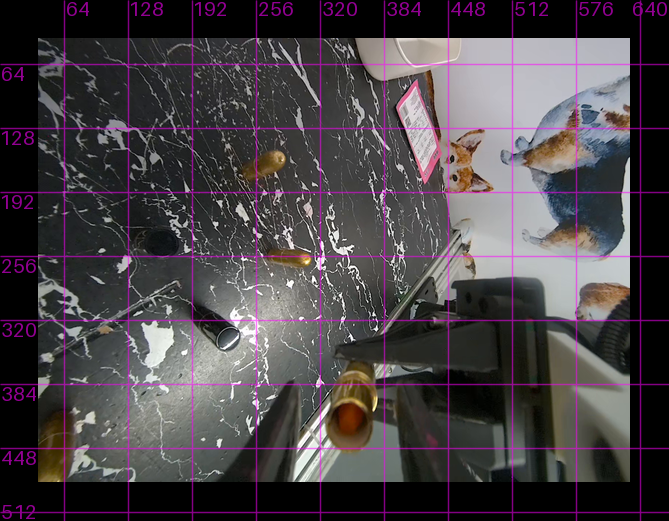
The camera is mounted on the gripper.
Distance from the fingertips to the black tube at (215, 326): 6 in.
